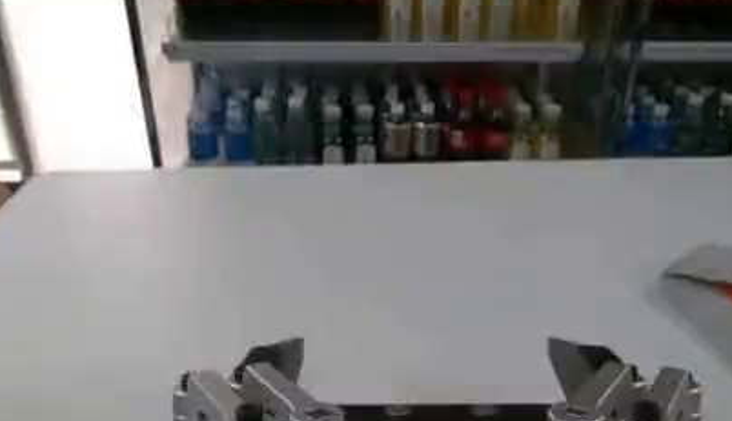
depth of the surface at (528, 28) (m): 1.28
foreground pick, the surface at (102, 390) vs the surface at (543, 170): surface at (102, 390)
Distance (the surface at (102, 390), the surface at (430, 141)) (m): 1.11
distance from the surface at (528, 28) to the surface at (519, 17) (m): 0.03
camera depth of the surface at (519, 17) (m): 1.27
straight-line distance the surface at (569, 61) to the surface at (543, 170) (m): 0.86
distance from camera to the surface at (569, 61) (m): 1.32
the surface at (430, 141) z-depth (m): 1.36
